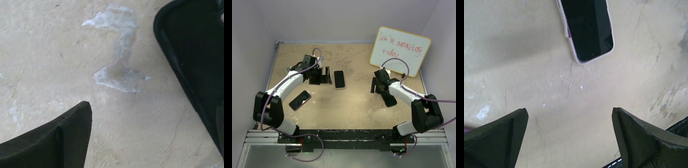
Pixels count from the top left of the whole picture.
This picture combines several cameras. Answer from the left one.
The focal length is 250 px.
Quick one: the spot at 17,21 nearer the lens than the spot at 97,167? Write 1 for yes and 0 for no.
1
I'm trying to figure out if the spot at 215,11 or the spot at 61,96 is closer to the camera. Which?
the spot at 215,11
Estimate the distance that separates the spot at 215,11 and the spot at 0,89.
15.3cm
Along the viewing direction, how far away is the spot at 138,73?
17.1cm
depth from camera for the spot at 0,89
19.0cm
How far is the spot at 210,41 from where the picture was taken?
15.0cm
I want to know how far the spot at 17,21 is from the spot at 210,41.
12.1cm
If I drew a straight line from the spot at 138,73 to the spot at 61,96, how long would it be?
5.7cm
